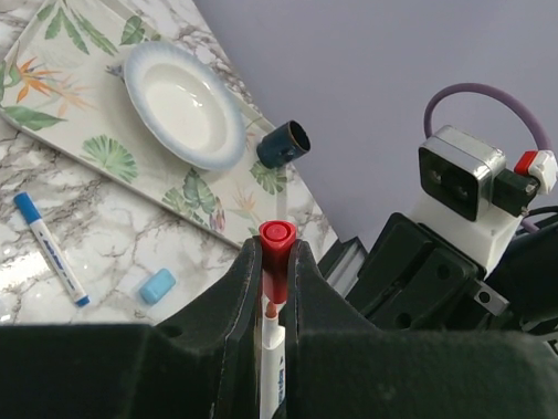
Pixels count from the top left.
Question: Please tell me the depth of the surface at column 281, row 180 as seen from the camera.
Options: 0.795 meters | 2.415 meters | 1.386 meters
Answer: 0.795 meters

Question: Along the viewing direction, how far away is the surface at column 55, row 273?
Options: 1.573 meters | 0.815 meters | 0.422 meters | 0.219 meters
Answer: 0.422 meters

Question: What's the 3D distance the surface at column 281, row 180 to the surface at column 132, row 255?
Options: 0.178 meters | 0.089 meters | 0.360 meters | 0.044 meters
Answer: 0.360 meters

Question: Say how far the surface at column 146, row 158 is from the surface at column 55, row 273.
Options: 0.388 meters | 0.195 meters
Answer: 0.195 meters

